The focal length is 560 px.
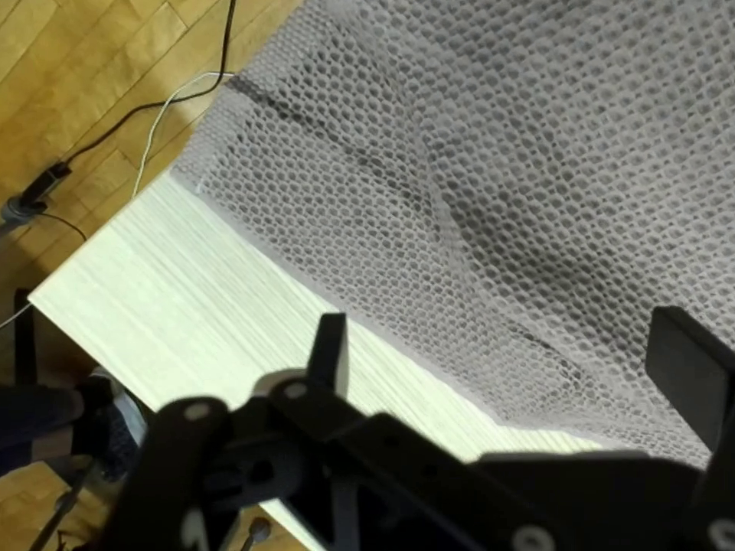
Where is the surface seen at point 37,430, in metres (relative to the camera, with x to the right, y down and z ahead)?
(-0.728, 0.342, 1.275)

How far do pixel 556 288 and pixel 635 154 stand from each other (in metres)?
0.06

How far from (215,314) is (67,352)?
4.553 ft

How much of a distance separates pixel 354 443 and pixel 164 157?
117.4 cm

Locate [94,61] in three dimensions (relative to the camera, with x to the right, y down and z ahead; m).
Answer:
(-0.518, -0.407, 1.084)

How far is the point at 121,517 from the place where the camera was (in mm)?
83

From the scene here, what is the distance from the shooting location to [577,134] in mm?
194

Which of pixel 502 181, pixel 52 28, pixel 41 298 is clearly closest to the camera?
pixel 502 181

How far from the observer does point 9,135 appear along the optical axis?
1.22 metres

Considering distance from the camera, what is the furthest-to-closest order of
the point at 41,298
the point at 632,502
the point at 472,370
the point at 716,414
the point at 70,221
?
the point at 70,221 → the point at 41,298 → the point at 472,370 → the point at 716,414 → the point at 632,502

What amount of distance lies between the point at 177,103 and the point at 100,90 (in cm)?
16.0

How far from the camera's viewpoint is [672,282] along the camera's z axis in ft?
0.68

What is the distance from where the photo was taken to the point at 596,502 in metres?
0.08

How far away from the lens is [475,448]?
0.33m

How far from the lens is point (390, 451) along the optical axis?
90 millimetres

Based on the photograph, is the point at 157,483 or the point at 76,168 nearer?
the point at 157,483

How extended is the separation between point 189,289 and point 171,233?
0.116ft

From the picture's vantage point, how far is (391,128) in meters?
0.24

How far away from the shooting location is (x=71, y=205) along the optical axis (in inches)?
50.49

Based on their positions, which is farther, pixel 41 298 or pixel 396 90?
pixel 41 298

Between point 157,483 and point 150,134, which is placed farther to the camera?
point 150,134

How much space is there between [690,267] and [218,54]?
98.2 centimetres

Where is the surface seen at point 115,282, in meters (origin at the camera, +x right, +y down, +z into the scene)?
(-0.145, 0.004, 0.330)
